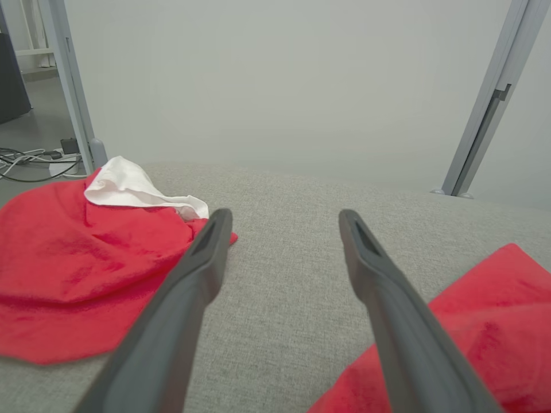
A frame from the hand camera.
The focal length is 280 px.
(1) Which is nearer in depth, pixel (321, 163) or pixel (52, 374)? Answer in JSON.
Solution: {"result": "pixel (52, 374)"}
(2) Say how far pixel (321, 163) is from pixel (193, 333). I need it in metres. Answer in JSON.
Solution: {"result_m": 0.668}
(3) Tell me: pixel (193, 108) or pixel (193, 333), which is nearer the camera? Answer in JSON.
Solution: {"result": "pixel (193, 333)"}
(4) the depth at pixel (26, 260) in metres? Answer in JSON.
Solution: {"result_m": 0.203}
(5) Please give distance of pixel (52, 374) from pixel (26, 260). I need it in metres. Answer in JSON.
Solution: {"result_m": 0.080}
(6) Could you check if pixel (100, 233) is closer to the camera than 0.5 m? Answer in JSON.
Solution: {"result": true}
